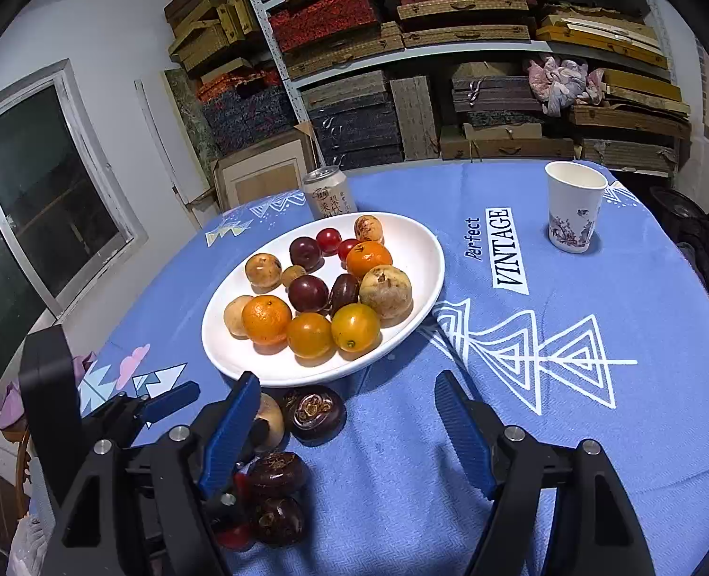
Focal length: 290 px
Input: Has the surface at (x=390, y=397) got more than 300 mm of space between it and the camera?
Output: nope
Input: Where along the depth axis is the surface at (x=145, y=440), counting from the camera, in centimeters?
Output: ~22 cm
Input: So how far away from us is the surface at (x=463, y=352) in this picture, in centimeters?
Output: ~19 cm
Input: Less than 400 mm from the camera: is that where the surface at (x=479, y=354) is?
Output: yep
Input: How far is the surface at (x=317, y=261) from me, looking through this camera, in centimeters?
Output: ~34 cm
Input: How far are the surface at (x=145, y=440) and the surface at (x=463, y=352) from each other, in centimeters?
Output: ~32 cm
